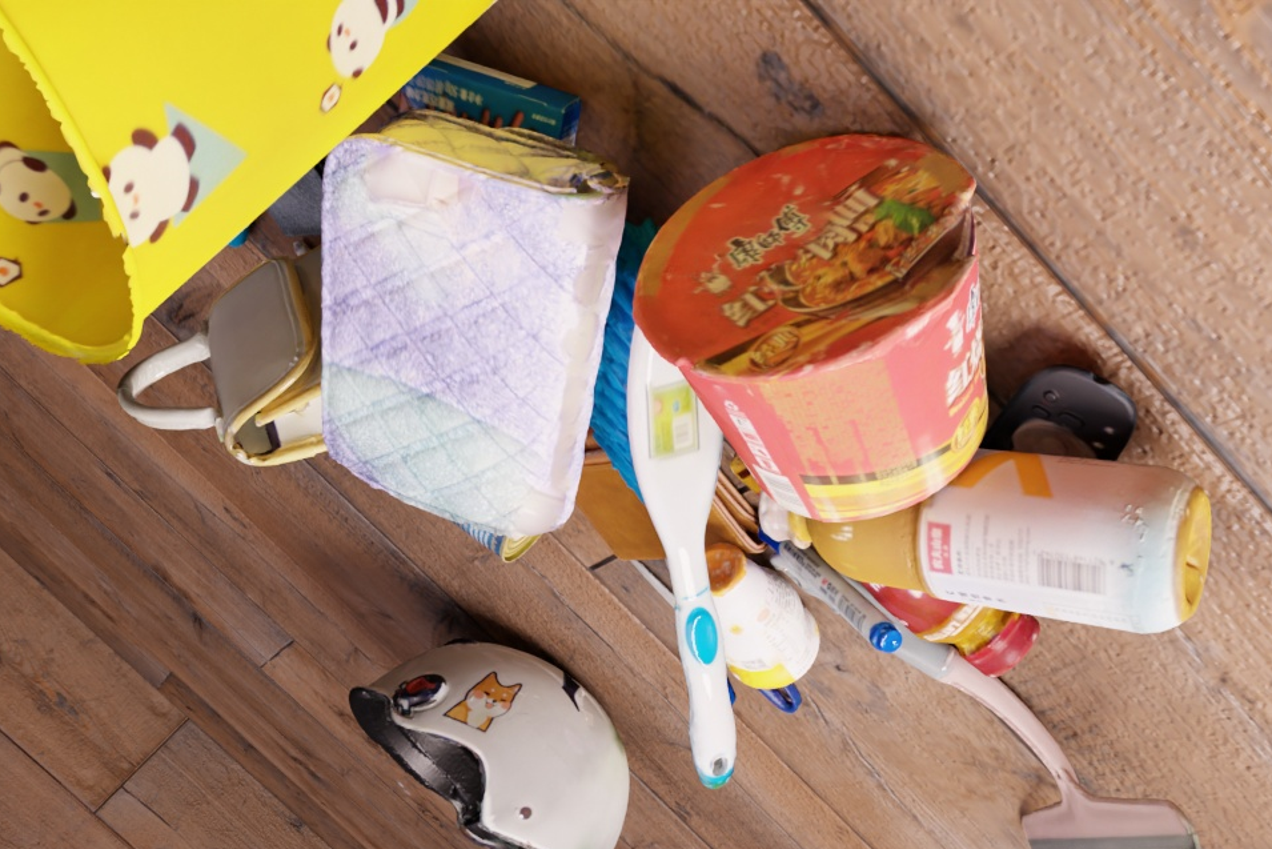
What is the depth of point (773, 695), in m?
0.868
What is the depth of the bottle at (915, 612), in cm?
62.7
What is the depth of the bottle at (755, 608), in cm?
74.1
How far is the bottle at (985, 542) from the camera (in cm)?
53.2
